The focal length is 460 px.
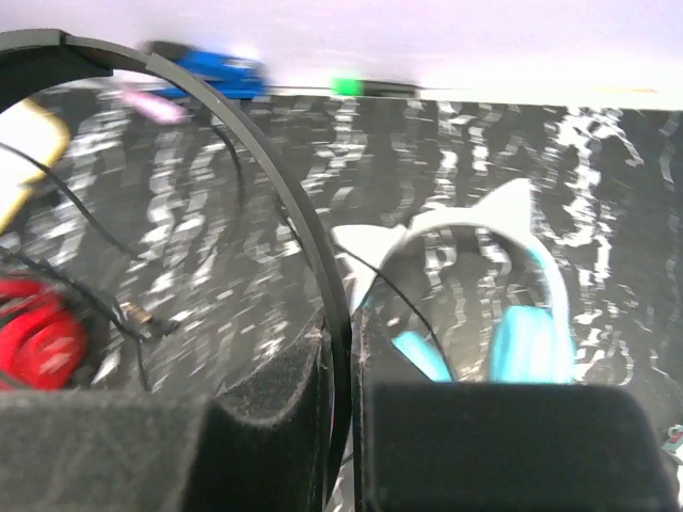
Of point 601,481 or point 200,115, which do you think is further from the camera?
point 200,115

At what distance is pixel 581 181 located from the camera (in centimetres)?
45.5

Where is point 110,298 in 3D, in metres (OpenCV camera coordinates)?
(-0.268, 0.049, 0.553)

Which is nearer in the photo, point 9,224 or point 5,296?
point 5,296

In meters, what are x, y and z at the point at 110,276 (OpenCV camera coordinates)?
(-0.273, 0.025, 0.562)

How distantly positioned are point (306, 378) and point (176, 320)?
473 mm

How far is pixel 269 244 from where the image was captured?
522 millimetres

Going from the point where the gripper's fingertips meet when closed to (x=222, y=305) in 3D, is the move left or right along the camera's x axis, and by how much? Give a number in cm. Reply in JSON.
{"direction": "left", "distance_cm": 13.1}

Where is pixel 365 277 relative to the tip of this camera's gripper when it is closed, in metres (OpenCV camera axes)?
(0.024, 0.003, 0.322)

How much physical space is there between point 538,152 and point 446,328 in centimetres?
21.0

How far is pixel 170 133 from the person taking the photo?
60.4 centimetres

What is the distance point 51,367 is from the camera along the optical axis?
48.5cm

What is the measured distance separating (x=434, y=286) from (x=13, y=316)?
0.44 metres

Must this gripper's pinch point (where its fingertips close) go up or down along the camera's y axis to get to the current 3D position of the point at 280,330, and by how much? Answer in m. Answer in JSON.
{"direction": "down", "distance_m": 0.059}

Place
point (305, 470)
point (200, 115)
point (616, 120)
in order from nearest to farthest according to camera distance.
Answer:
point (305, 470) < point (616, 120) < point (200, 115)

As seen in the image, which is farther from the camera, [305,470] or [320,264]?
[320,264]

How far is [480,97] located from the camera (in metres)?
0.51

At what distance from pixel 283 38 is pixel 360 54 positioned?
8.7 cm

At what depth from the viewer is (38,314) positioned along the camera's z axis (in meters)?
0.50

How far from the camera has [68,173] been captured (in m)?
0.63

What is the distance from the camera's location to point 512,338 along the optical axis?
36.1 centimetres

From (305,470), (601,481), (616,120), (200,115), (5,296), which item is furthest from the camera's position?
(200,115)

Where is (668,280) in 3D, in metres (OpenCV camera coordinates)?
(0.304, 0.022, 0.408)

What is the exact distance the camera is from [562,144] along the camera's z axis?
47.1cm

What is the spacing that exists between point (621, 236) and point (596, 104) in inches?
5.89

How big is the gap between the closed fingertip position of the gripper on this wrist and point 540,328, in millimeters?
264

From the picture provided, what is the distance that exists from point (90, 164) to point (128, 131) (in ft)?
0.22
